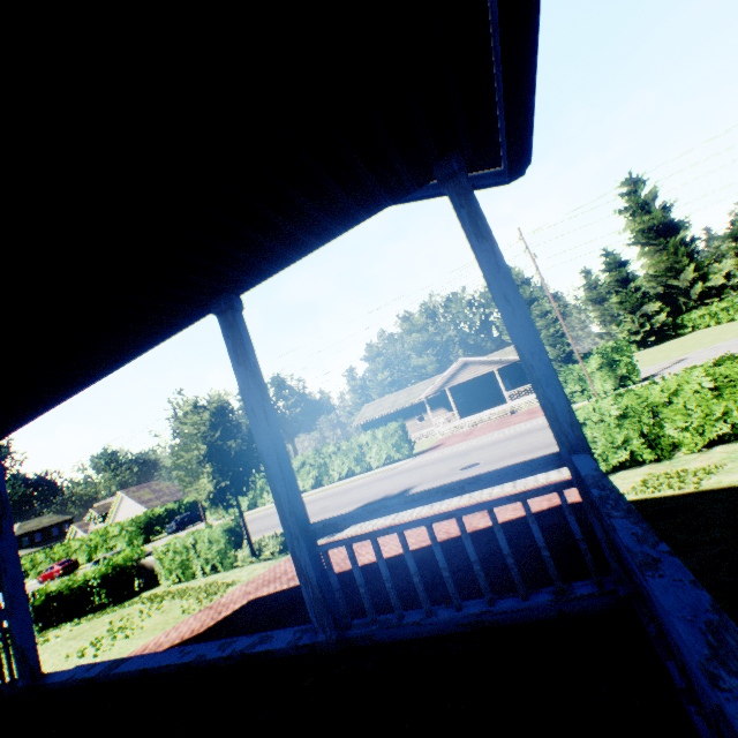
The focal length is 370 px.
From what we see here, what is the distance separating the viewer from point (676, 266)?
205 feet

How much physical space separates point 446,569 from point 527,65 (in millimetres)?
3500

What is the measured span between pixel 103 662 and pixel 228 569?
32.5ft

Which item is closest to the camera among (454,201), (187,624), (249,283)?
(454,201)

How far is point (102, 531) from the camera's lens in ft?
139

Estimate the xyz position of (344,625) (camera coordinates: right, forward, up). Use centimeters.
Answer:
(-23, 337, -235)

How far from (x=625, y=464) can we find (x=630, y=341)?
6330 centimetres

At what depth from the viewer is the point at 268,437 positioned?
11.6 feet

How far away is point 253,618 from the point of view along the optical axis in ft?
24.1

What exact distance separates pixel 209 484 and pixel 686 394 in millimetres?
14256

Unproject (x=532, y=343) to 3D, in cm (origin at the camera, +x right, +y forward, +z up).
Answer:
(119, 268, 19)

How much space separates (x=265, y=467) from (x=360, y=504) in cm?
1539

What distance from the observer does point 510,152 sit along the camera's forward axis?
2.94 meters

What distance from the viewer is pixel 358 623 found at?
3.32 metres

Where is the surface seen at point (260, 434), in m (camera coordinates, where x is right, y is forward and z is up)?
(-1.06, 3.58, -0.63)

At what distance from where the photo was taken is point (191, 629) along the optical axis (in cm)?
804

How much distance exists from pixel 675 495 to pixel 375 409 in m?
40.3

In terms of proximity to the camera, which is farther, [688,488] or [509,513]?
[509,513]

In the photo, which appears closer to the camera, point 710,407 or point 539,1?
point 539,1

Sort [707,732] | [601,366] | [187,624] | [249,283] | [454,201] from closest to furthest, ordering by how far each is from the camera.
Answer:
[707,732] < [454,201] < [249,283] < [187,624] < [601,366]

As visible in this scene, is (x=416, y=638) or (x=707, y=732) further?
(x=416, y=638)

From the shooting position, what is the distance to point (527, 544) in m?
6.32

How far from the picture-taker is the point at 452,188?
2914 millimetres
